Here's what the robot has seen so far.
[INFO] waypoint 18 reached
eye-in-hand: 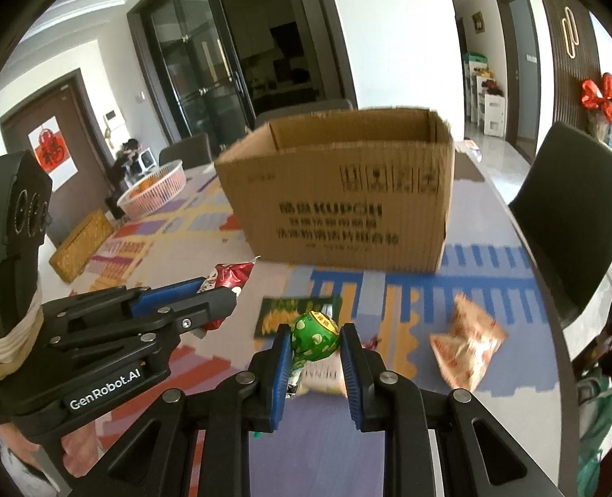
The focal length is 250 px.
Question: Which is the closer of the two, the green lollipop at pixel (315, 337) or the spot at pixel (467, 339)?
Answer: the green lollipop at pixel (315, 337)

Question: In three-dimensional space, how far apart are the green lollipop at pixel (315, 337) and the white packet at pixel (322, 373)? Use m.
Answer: around 0.095 m

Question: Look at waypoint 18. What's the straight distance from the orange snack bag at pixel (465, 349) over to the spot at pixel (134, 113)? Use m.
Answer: around 2.579 m

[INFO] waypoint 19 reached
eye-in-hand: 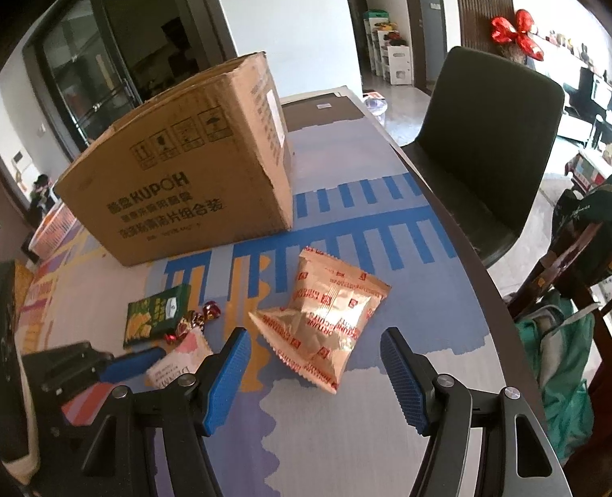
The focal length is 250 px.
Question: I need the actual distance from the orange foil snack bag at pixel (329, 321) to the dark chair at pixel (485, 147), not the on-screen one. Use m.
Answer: around 0.557 m

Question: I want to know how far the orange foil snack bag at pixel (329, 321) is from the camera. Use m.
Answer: around 0.132 m

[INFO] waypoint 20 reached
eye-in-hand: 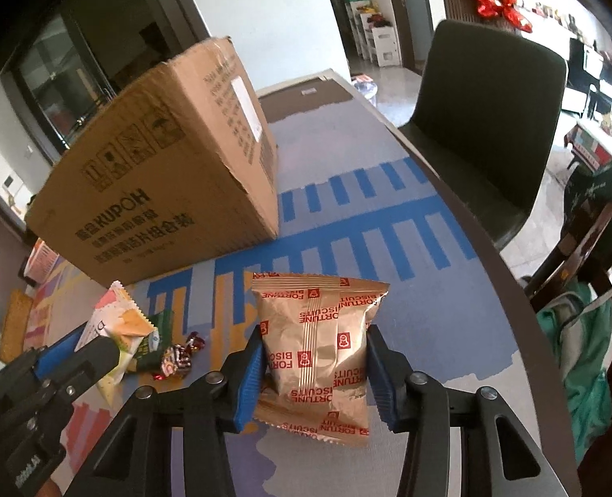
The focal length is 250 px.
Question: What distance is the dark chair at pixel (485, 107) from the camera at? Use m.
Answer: around 0.352 m

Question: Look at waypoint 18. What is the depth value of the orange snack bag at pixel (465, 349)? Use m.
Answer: around 0.145 m

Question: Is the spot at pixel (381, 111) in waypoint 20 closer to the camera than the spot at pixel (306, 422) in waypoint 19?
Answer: no

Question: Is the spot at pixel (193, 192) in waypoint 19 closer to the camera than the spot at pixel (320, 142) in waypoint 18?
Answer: yes

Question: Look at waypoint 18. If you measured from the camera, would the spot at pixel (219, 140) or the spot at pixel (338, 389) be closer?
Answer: the spot at pixel (338, 389)

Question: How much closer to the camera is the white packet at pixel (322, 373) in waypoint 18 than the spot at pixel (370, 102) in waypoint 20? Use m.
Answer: 0.126 m

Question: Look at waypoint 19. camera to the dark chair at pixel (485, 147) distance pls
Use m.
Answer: around 0.419 m

